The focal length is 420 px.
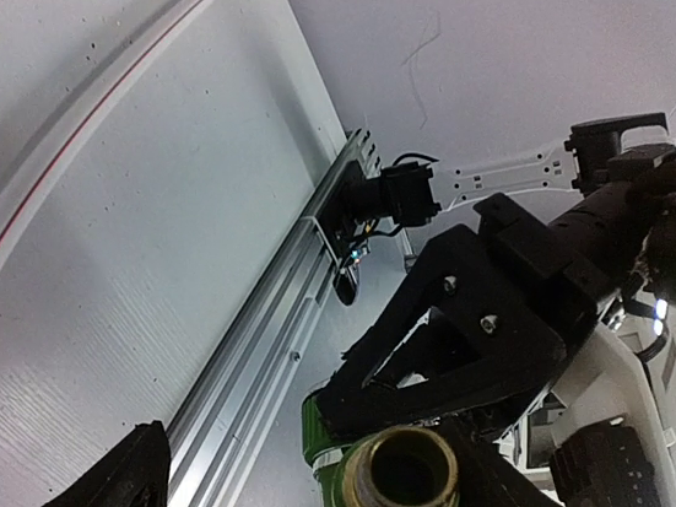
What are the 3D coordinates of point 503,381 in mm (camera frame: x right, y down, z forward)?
(54, 42, 125)

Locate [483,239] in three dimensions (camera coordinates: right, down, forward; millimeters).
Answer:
(57, -5, 157)

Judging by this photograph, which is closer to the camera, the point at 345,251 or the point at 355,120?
the point at 345,251

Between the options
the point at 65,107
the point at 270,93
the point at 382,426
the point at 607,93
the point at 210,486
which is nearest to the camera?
the point at 382,426

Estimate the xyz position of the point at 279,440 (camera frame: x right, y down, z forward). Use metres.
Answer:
(-0.058, 0.193, 0.401)

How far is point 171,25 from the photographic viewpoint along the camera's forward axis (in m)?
0.331

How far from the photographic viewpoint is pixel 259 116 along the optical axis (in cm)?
47.4

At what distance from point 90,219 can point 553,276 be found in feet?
0.910

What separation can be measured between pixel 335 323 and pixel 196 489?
0.307 m

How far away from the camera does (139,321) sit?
0.932 feet

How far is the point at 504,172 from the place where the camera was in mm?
490

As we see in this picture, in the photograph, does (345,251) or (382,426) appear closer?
(382,426)

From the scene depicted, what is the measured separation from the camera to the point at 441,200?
558mm

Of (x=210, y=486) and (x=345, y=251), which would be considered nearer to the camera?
(x=210, y=486)

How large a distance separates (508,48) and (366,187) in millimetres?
342

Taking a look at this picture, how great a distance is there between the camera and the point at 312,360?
484mm

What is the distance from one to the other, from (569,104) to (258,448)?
0.699 meters

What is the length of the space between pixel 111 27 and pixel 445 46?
533 millimetres

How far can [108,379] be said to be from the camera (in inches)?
9.86

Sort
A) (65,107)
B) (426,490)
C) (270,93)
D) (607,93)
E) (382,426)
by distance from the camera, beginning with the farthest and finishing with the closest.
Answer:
(607,93) > (270,93) > (65,107) > (382,426) > (426,490)

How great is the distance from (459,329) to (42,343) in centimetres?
23.6

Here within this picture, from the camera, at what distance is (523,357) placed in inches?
4.99

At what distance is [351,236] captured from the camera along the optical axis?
2.007ft
